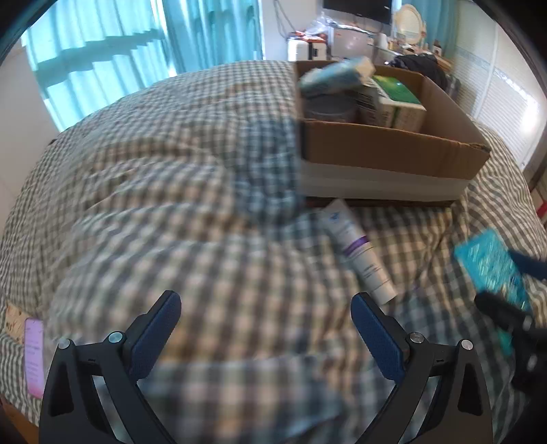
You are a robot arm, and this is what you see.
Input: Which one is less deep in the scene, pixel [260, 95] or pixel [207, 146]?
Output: Pixel [207, 146].
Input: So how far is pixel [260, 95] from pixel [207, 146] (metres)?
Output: 0.173 metres.
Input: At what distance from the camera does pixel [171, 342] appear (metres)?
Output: 0.102 metres.
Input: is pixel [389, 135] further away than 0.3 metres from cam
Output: No.
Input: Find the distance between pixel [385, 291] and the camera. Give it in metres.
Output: 0.160 metres.
